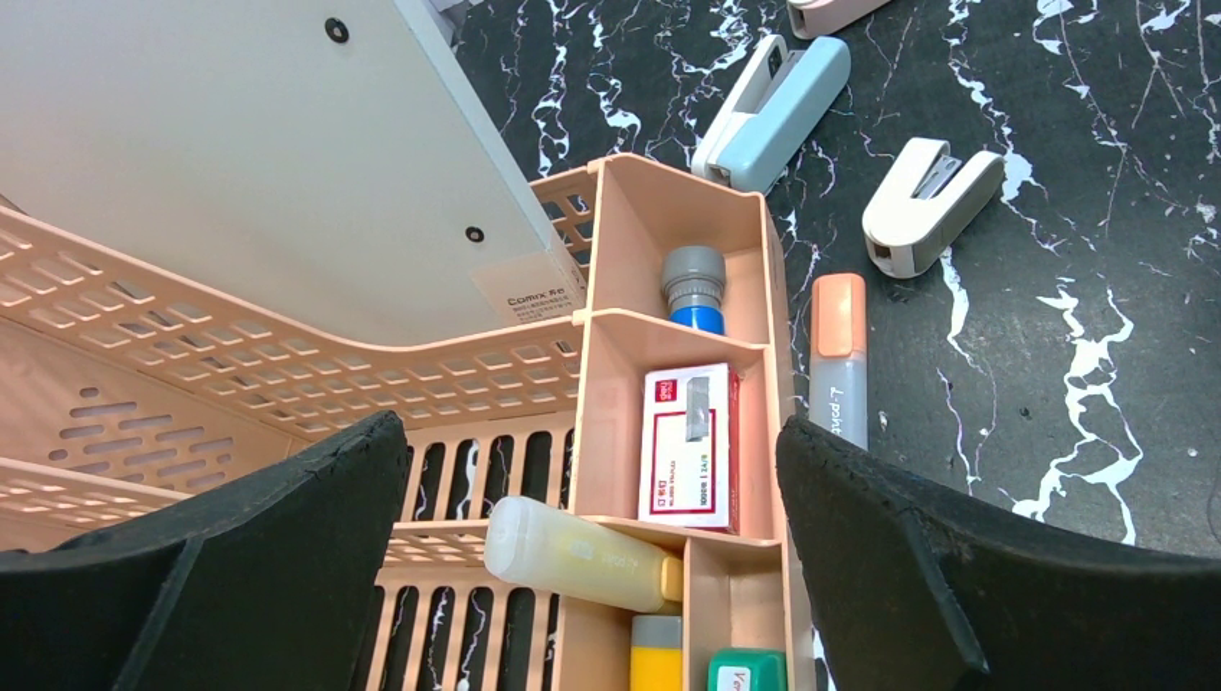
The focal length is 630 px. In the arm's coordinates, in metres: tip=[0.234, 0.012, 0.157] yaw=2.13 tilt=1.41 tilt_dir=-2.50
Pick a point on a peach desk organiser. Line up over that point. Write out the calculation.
Peach desk organiser: pixel (172, 385)
Going straight down, the gripper lands at: (714, 525)
Offset right in the image: about -0.265 m
Offset up in the image: about 0.086 m
Image right, in the arm's axes = (cos(yaw), sin(yaw)) = (cos(2.13), sin(2.13)) = (-0.531, 0.848)
Image up, in the arm's axes = (-sin(yaw), cos(yaw)) = (-0.848, -0.531)
Move = offset right * image right + offset up * image up = -0.265 * (-0.531, 0.848) + 0.086 * (-0.848, -0.531) = (0.068, -0.270) m
Target = tip + move = (0.234, 0.012) + (0.068, -0.270) = (0.302, -0.258) m
Distance to move = sqrt(0.068^2 + (-0.270)^2) = 0.278 m
Lined up before moving (within 0.02 m)? 0.278 >= 0.02, so no
